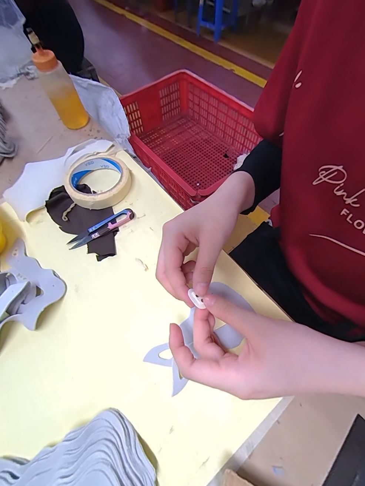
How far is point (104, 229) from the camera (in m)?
0.304
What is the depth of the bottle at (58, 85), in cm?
38.3
